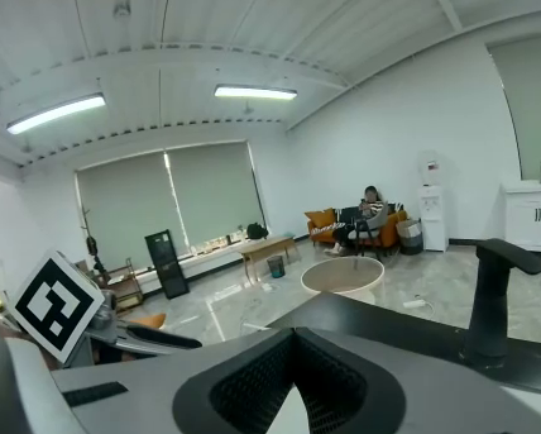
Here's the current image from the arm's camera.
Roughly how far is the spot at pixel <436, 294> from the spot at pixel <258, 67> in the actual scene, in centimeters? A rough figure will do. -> About 300 centimeters.
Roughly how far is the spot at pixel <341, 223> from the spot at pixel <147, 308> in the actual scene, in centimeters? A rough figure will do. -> About 356 centimeters.
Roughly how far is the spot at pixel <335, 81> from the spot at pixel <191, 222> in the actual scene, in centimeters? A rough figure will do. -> About 345 centimeters.
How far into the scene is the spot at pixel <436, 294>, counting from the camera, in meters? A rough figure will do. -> About 1.18 meters.
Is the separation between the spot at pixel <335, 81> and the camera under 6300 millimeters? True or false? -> True.
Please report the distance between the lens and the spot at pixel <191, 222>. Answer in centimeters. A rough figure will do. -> About 362 centimeters.
